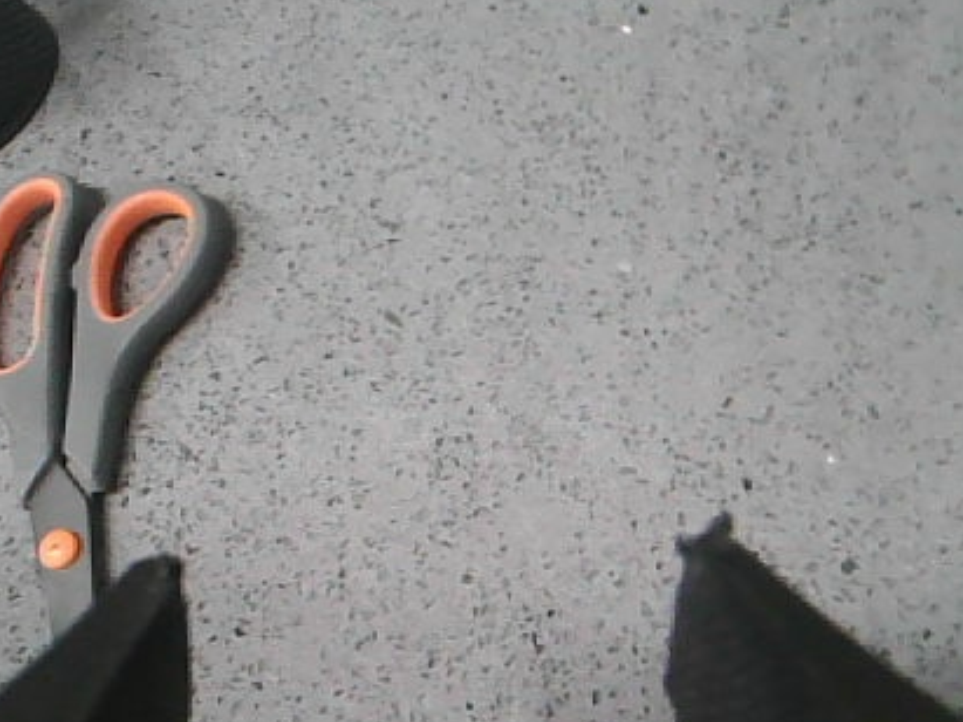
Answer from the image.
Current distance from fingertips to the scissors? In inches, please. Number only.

8.6

